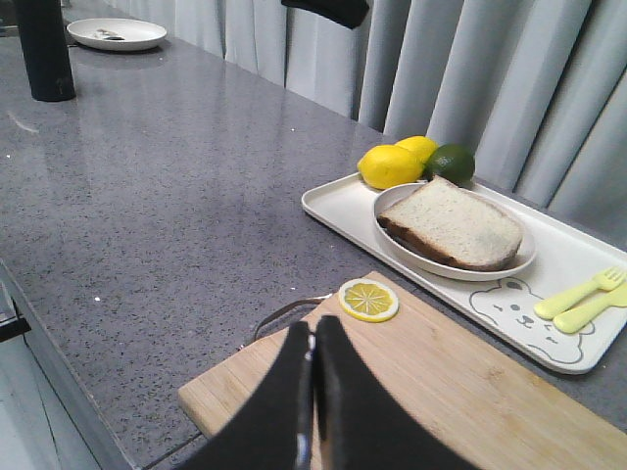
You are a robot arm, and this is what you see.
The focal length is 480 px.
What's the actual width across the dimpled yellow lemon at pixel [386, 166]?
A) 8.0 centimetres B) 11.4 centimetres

A) 8.0 centimetres

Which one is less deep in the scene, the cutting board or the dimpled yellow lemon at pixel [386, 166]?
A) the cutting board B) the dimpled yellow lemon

A) the cutting board

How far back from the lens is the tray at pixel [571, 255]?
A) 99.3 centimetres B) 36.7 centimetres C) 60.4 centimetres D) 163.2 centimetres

C) 60.4 centimetres

